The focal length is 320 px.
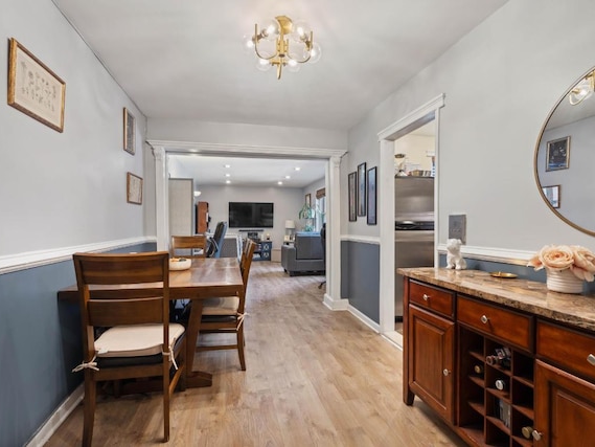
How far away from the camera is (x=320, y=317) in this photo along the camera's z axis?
153 inches

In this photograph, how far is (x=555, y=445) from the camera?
3.53ft

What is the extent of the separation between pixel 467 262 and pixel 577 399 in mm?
1113

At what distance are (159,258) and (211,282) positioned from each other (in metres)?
0.53

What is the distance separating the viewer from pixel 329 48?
7.55 ft

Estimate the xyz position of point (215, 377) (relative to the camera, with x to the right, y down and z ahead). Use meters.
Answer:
(-0.60, 1.13, 2.38)

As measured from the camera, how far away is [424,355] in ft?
5.94

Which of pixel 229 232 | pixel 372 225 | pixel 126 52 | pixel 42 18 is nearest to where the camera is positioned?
pixel 42 18

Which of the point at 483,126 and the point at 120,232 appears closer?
the point at 483,126

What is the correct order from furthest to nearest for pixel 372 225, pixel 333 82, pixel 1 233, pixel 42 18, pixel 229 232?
pixel 229 232
pixel 372 225
pixel 333 82
pixel 42 18
pixel 1 233

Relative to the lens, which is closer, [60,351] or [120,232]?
[60,351]

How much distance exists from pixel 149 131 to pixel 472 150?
3.45m

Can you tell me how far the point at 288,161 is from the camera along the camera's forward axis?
21.3 ft

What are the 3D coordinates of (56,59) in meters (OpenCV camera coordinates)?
(-1.38, -0.94, 1.87)

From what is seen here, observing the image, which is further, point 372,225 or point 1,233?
point 372,225

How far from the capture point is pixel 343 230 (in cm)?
432

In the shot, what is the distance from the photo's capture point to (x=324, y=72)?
267 centimetres

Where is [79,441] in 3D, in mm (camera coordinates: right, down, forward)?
(-1115, 1117, 1671)

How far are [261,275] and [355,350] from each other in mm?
4303

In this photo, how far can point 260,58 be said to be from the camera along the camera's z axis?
6.62 ft

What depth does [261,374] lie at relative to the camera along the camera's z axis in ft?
7.97

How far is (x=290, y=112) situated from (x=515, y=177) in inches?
98.0

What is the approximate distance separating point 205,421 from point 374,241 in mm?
2299
